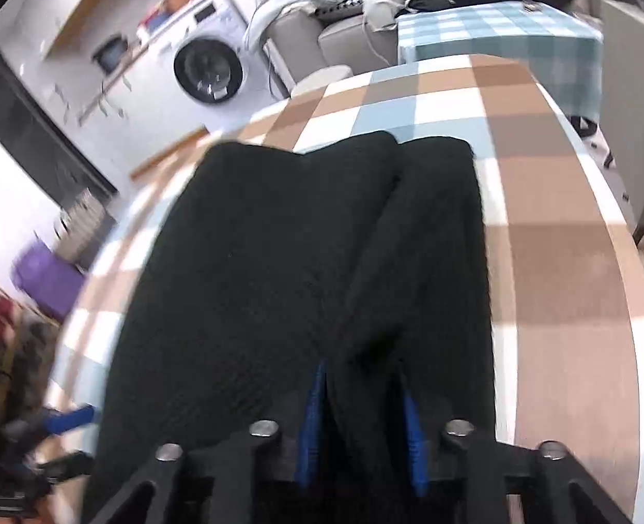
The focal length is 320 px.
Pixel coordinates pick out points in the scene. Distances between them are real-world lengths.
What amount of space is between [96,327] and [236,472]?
438 millimetres

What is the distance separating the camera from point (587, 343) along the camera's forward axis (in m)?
0.114

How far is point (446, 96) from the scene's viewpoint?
290mm

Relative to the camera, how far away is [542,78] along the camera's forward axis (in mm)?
627

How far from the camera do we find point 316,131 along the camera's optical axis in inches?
13.97

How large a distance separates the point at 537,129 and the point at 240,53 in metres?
1.908

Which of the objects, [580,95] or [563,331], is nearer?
[563,331]

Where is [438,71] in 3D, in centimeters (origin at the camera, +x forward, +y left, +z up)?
(33.3, -13.9, 24.7)

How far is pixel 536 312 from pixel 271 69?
2033mm

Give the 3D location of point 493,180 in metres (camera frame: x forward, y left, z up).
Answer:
(0.200, -0.121, 0.062)

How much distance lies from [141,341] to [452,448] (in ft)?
0.612

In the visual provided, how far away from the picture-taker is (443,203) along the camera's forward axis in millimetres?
182

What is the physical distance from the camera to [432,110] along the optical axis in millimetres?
282

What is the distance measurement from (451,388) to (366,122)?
0.283 meters

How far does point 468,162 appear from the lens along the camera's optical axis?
20.1 cm

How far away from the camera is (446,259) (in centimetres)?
16.2

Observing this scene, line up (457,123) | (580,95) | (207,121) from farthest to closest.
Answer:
(207,121) → (580,95) → (457,123)

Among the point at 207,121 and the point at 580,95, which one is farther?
the point at 207,121

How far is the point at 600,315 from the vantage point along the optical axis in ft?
0.384

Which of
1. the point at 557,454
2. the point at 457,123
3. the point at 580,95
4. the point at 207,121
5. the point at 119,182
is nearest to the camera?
the point at 557,454

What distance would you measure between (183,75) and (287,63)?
2.596ft

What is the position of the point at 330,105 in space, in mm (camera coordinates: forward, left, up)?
(386, -7, 207)

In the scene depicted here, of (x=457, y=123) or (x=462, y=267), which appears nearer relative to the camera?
(x=462, y=267)
